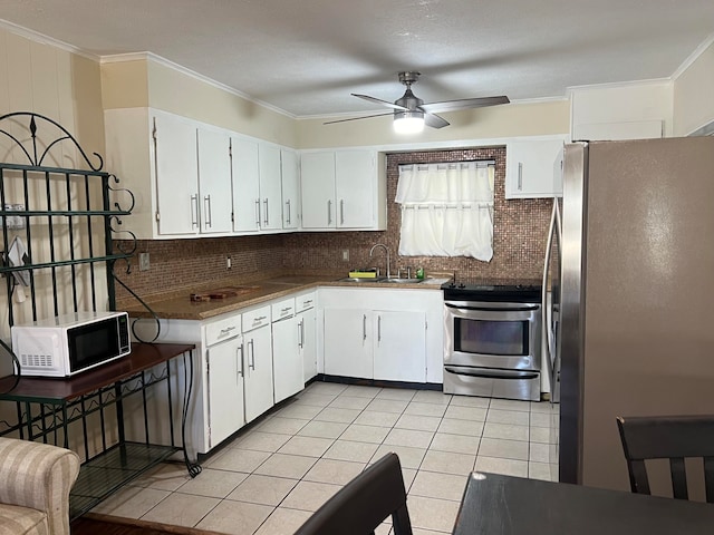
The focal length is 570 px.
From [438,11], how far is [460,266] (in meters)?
2.80

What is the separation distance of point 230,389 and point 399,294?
5.50 feet

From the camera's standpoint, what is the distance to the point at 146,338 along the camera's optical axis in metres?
3.41

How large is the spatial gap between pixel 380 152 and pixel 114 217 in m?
2.41

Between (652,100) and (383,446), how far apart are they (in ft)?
9.94

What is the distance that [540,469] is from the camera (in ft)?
10.5

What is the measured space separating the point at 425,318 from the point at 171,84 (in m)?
2.54

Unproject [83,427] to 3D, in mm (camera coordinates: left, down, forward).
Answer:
(1515, 885, 3139)

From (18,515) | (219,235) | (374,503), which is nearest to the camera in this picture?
(374,503)

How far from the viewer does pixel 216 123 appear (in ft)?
12.7

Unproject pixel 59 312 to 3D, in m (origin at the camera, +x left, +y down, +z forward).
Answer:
(1.58, 0.24, 3.02)

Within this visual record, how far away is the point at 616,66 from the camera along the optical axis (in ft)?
11.8

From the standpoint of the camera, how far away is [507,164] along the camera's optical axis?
4.60 metres

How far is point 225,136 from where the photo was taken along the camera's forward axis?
392 cm

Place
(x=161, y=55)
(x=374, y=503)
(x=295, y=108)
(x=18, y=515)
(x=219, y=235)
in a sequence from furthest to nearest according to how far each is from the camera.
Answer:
(x=295, y=108), (x=219, y=235), (x=161, y=55), (x=18, y=515), (x=374, y=503)

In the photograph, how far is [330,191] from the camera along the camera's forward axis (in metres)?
5.01

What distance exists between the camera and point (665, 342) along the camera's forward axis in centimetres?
225

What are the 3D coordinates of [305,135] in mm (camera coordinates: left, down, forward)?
(465, -1186, 5090)

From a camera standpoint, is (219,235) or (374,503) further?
(219,235)

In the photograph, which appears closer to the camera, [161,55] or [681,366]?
[681,366]

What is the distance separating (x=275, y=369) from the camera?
405 centimetres

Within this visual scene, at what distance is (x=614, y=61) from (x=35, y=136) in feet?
10.9

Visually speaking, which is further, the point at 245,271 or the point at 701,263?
the point at 245,271
